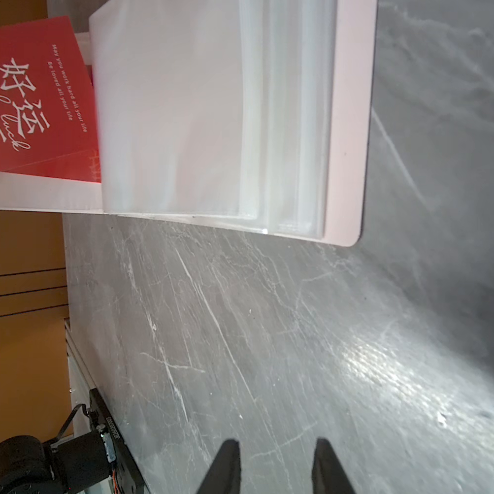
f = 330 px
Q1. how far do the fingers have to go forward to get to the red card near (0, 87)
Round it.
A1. 23cm more.

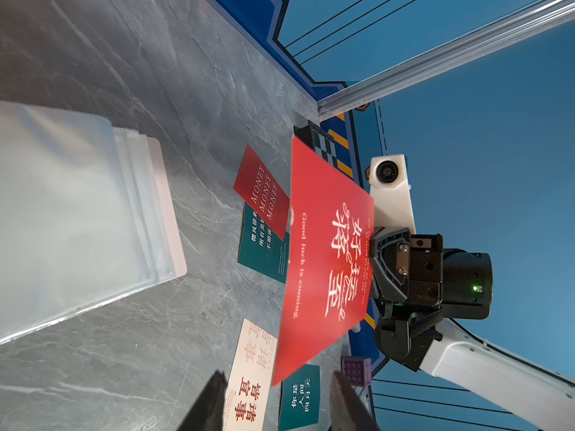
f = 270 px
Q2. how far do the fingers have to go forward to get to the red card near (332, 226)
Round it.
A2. 7cm more.

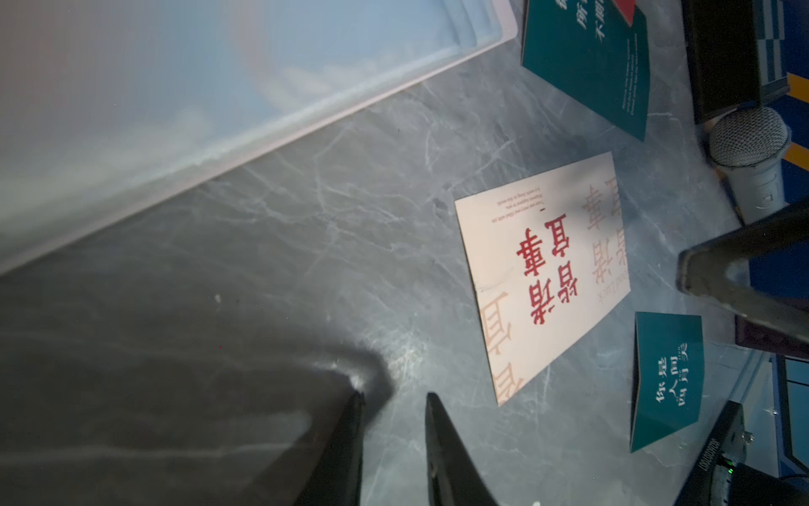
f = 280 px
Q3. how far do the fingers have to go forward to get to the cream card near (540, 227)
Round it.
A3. 8cm more.

